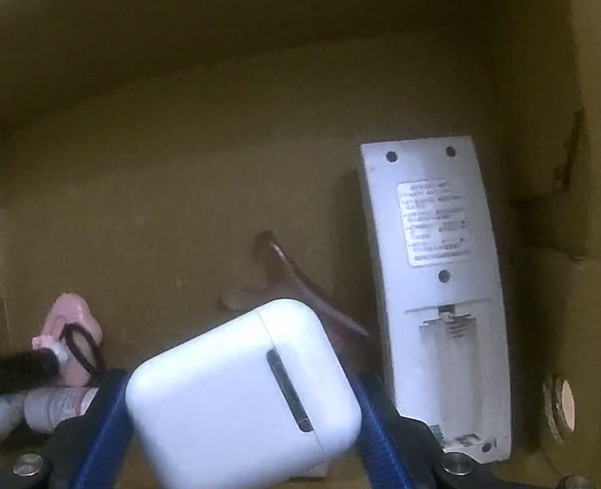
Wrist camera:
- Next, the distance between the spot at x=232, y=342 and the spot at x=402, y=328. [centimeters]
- 6.8 cm
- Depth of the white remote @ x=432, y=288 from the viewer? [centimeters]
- 14.5 cm
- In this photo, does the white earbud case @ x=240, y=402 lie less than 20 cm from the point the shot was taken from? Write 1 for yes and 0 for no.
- 1
